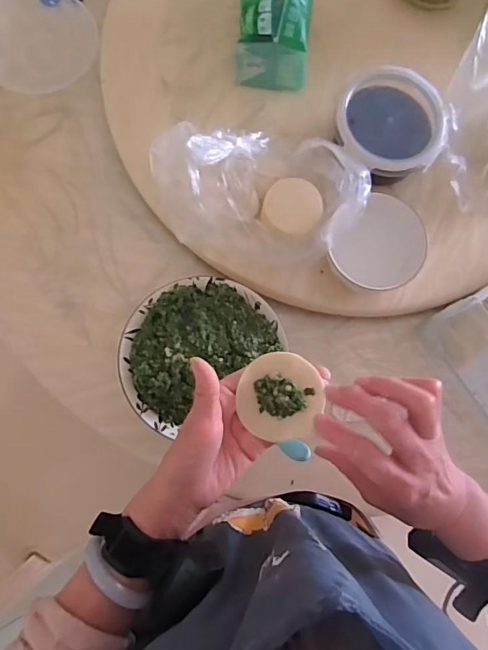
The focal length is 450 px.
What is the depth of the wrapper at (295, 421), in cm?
37.3
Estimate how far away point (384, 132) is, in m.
0.579
